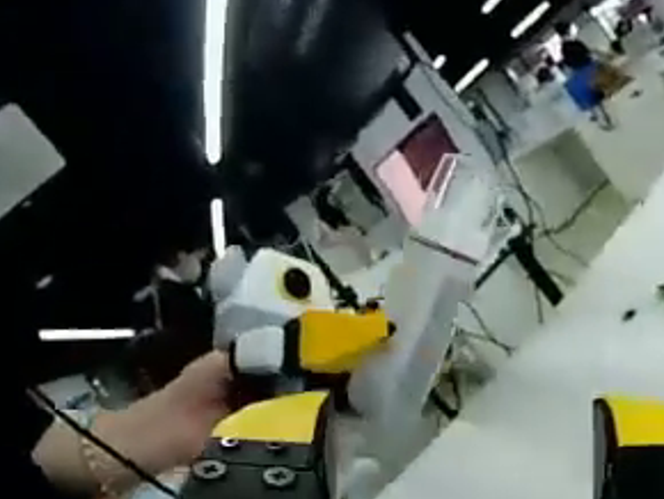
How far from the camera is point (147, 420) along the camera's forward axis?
1.047ft

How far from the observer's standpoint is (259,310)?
0.306 metres

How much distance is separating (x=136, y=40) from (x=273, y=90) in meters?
2.263

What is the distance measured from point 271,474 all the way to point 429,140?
805 millimetres

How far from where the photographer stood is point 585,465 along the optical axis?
1.197 feet

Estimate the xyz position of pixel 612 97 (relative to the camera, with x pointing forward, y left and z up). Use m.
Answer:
(2.483, -1.695, 0.913)

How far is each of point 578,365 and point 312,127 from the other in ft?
2.402

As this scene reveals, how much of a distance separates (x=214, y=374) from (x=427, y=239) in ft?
0.597

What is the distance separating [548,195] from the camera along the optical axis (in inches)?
144.04

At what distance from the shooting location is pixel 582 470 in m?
0.363

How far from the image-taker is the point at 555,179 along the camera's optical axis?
3645mm

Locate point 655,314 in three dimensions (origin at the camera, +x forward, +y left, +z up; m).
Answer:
(0.469, -0.367, -0.090)

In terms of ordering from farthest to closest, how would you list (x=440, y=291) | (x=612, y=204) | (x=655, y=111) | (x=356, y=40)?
(x=612, y=204) > (x=655, y=111) > (x=356, y=40) > (x=440, y=291)

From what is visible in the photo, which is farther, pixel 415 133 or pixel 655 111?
pixel 655 111

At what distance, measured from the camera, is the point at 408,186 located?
3.251ft

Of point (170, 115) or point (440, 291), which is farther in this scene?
point (170, 115)

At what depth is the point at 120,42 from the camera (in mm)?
2692

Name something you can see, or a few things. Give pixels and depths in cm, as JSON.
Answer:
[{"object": "white bottle", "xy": [433, 280], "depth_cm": 19.4}]
